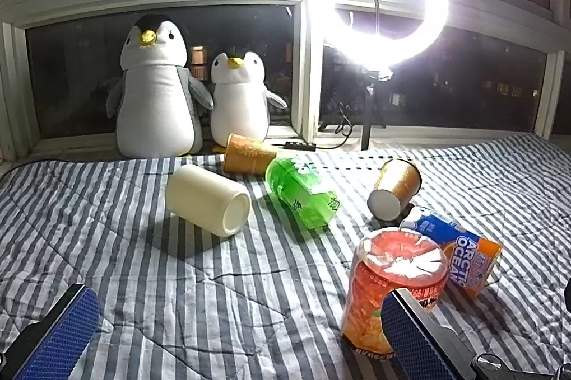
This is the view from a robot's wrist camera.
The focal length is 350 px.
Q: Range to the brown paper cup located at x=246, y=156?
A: about 0.585 m
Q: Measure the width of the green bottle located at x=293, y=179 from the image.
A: about 0.063 m
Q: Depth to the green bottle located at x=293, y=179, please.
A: about 0.483 m
